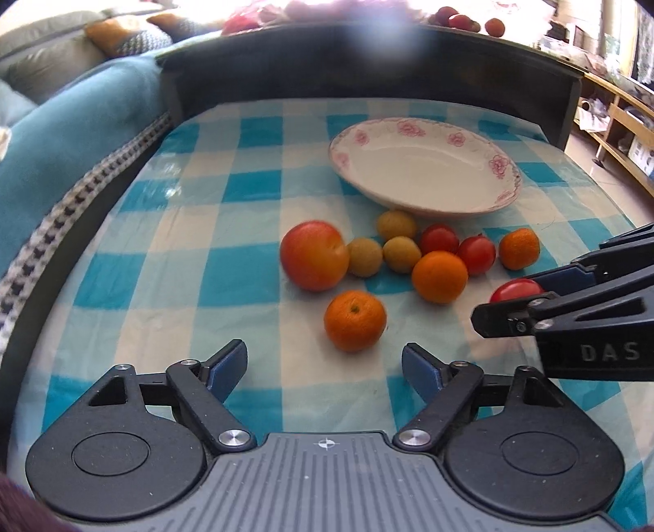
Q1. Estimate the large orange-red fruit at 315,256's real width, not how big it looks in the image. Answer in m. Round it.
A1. about 0.04 m

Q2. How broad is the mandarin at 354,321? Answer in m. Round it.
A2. about 0.03 m

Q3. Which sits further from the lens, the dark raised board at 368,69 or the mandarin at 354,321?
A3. the dark raised board

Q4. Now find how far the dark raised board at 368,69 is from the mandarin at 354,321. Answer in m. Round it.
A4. about 0.33 m

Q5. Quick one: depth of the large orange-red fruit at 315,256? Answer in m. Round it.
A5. about 0.18 m

